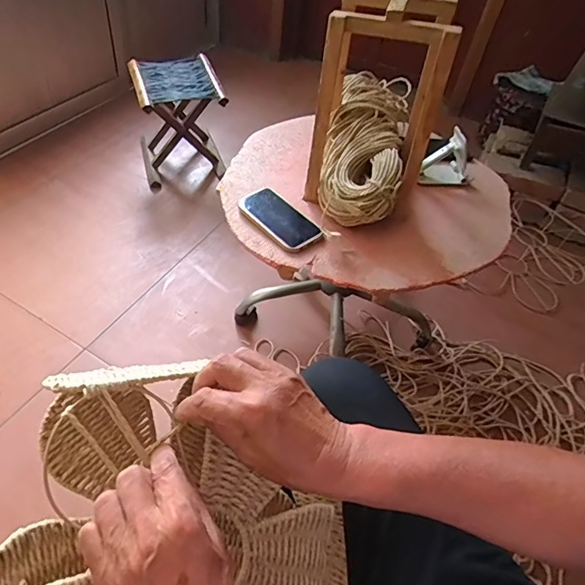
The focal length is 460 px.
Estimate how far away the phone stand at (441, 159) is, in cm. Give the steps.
Edge pixels: (455, 126), (455, 186)
Real size ≈ 12.1 cm
Size in pixels = 186 - 126 = 60 px
Distance from the camera = focal length × real size / size in pixels = 460 × 12.1 / 60 = 92.8 cm
